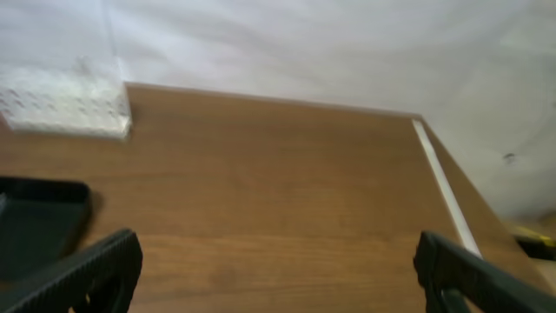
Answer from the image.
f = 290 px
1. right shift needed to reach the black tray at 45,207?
Nope
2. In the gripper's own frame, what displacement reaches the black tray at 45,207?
Left 321 millimeters, down 167 millimeters, forward 230 millimeters
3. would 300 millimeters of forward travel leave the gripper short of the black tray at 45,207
Nope
